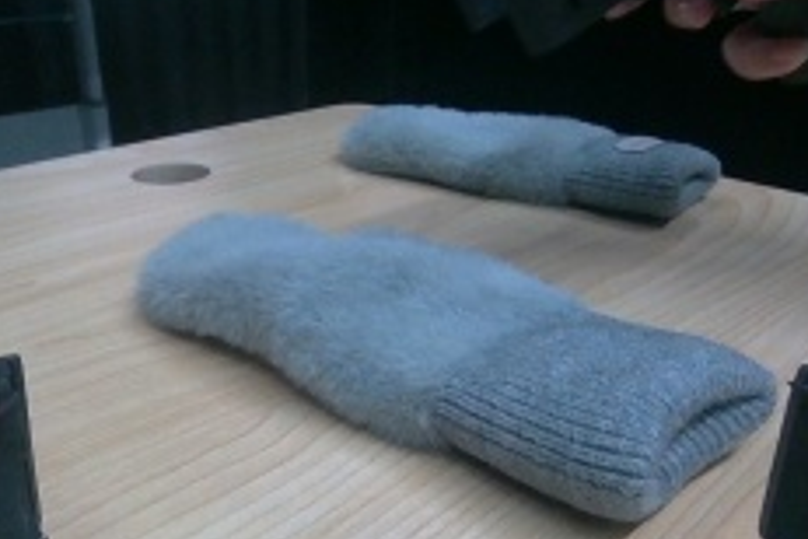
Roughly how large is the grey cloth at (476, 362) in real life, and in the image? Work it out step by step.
Physical size ≈ 21.0 cm
Edges: (167, 244), (723, 457)
Size in the image = √((723 − 167)² + (457 − 244)²) = 595 px
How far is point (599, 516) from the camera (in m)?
0.189
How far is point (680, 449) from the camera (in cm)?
19.8
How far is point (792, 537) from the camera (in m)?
0.089
